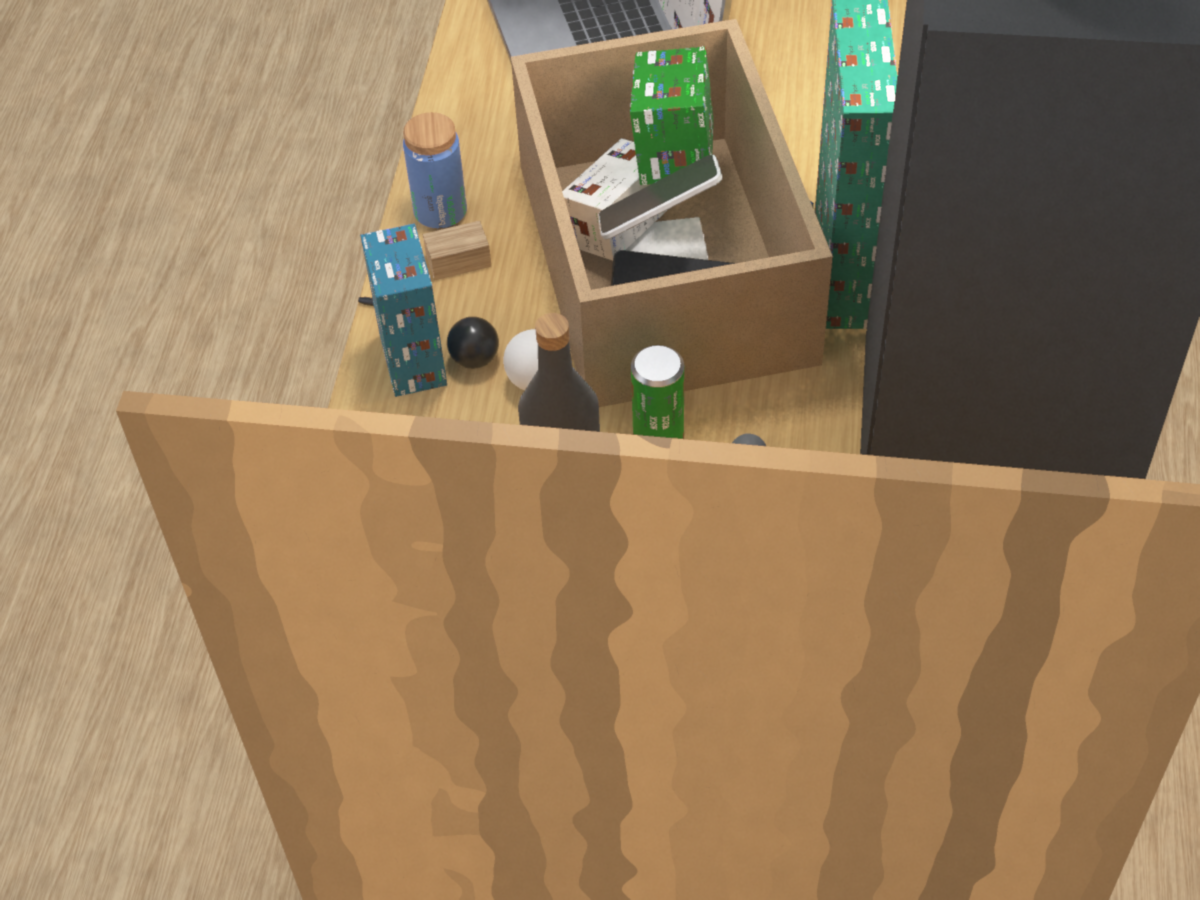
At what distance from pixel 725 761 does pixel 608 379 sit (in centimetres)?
44.2

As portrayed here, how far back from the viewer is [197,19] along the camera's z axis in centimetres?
355.1

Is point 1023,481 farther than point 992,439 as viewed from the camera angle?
No

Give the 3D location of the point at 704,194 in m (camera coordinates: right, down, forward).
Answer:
(0.122, -0.298, 2.167)

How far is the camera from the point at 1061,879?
1816mm

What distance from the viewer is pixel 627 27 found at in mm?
2338

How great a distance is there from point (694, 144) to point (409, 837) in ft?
2.602

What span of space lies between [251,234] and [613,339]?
1.456 metres

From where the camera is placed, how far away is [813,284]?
1.900 m

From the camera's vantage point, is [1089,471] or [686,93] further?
[686,93]

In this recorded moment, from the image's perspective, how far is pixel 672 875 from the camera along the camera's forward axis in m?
1.930

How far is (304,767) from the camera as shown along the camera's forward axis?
1.847 m

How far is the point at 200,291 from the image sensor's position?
311.7 centimetres

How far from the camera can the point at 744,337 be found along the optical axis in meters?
1.942

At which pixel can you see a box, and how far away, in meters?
(670, 111), 1.963 meters

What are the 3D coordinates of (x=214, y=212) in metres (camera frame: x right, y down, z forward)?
(-0.671, -0.413, 3.231)

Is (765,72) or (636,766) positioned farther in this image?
(765,72)

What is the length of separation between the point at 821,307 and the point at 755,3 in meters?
0.617

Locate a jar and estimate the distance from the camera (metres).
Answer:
[434, 170], 2.072 metres
